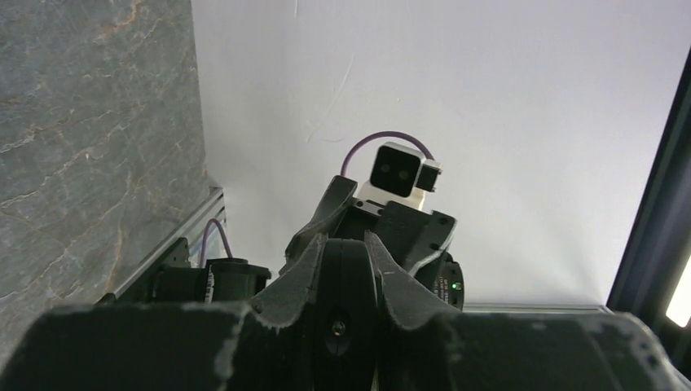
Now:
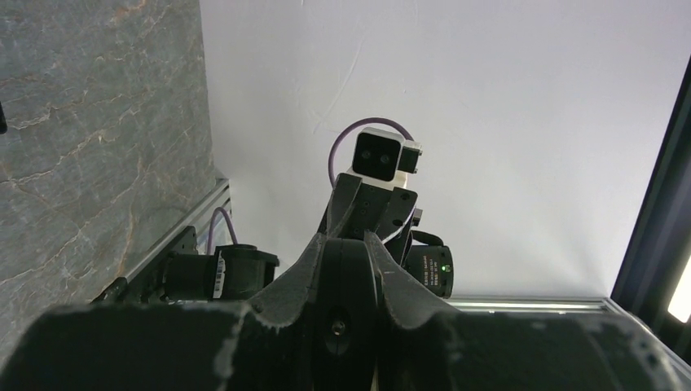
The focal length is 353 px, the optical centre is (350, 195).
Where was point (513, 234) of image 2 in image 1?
[508, 242]
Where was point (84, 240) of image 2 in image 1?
[70, 259]
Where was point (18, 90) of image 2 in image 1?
[0, 114]
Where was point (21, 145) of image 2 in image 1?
[3, 168]
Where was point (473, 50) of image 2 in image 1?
[467, 60]
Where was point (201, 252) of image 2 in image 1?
[194, 263]
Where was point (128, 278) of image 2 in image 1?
[117, 293]
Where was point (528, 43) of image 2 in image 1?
[522, 53]
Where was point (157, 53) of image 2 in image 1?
[148, 67]
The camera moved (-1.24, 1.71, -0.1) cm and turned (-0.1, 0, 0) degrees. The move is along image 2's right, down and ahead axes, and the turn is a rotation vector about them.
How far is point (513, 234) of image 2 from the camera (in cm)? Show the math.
Same point in image 1: (508, 242)
Lens distortion: small
Without the rotation = (508, 242) rotated by (0.1, 0, 0) degrees = (508, 241)
Shift in y = 241 - 234 = 7 px, too small to triangulate
Estimated depth ≈ 81.4 cm
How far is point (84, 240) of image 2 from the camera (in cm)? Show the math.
Same point in image 1: (70, 259)
Lens distortion: small
Without the rotation = (70, 259) rotated by (0.1, 0, 0) degrees = (70, 258)
Shift in y = 258 - 240 = 18 px
Pixels from centre = 258 - 195 = 63 px
Depth = (focal length * move down - pixels from centre * move ahead) / shift = (353 * 1.71 - 63 * (-0.1)) / 18 = (603.63 - (-6.3)) / 18 = 609.93 / 18 = 33.9 cm
